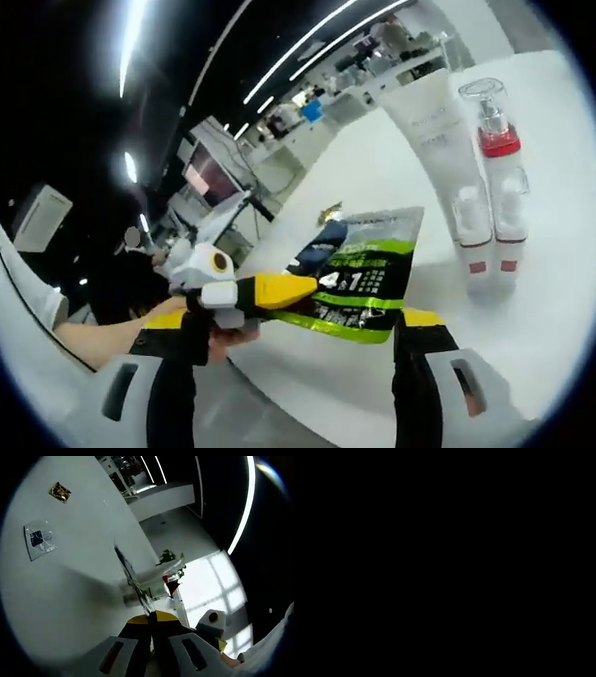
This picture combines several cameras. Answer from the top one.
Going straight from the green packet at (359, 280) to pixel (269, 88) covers 5.69 m.
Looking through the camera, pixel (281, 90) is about 4.57 m away.
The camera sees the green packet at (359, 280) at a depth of 0.13 m.
